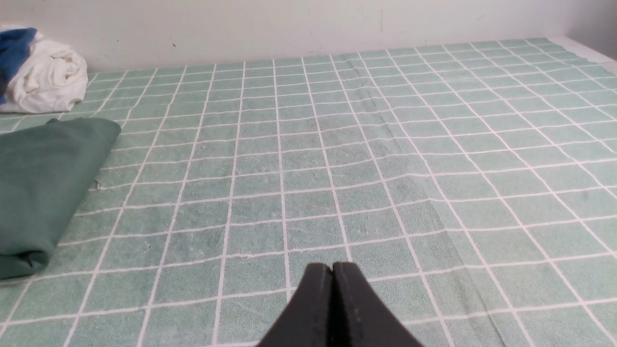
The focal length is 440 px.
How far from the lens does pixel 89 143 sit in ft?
1.455

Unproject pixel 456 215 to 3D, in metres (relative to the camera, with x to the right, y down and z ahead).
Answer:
(0.119, 0.030, 0.377)

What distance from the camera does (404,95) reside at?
0.607 m

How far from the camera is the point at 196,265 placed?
33.6cm

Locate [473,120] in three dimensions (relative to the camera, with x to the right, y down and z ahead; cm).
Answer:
(18.8, -7.4, 53.1)

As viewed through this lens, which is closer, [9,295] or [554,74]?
[9,295]

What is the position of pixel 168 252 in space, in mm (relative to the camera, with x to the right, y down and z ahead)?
(-119, 57, 350)

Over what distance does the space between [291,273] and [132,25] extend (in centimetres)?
55.8

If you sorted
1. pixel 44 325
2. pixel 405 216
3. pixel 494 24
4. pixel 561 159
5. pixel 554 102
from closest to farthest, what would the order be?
1. pixel 44 325
2. pixel 405 216
3. pixel 561 159
4. pixel 554 102
5. pixel 494 24

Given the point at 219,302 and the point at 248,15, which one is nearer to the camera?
the point at 219,302

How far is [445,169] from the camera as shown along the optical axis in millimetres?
442

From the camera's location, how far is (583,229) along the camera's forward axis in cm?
35.6

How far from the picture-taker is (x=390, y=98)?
60.0 cm

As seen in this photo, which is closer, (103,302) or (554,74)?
(103,302)

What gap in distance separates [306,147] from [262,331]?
0.246 metres

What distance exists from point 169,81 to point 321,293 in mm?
648

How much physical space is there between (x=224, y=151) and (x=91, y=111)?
0.232 meters

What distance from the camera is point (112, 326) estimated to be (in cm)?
29.2

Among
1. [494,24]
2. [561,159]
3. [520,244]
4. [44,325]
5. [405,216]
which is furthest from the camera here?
[494,24]

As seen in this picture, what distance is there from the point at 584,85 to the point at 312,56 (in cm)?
41.6

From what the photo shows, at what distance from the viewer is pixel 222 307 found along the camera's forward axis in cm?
30.3

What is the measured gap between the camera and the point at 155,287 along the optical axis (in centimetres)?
31.9

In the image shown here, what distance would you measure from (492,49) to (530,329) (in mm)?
590
